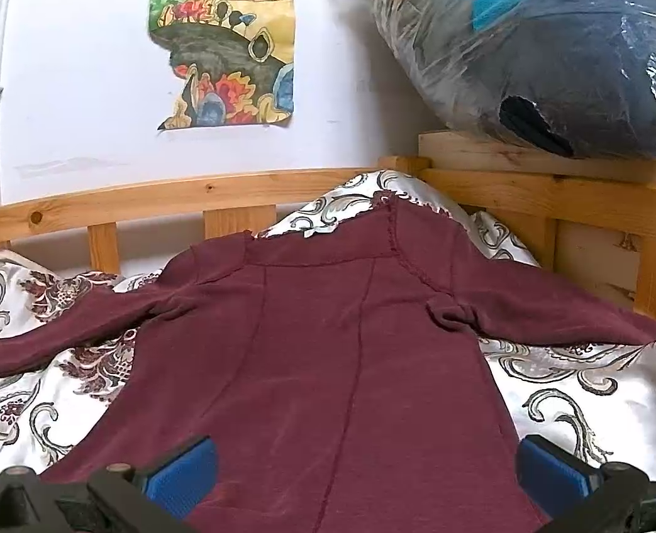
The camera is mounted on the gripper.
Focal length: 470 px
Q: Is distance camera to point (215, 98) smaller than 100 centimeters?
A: Yes.
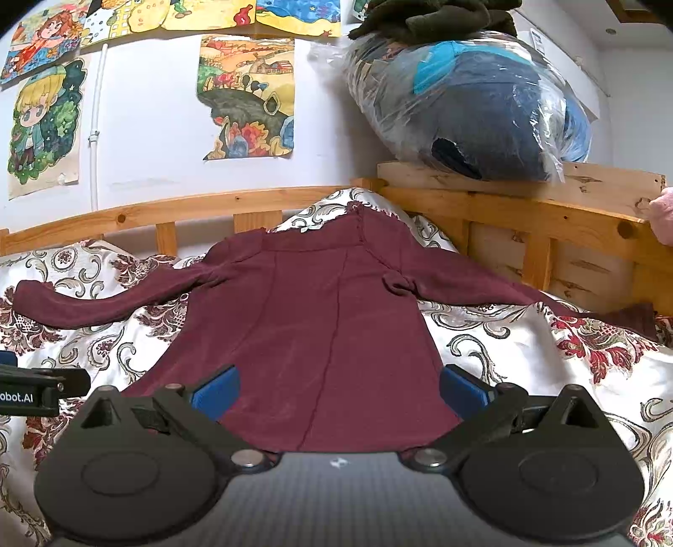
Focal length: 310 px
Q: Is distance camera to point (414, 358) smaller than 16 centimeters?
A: No.
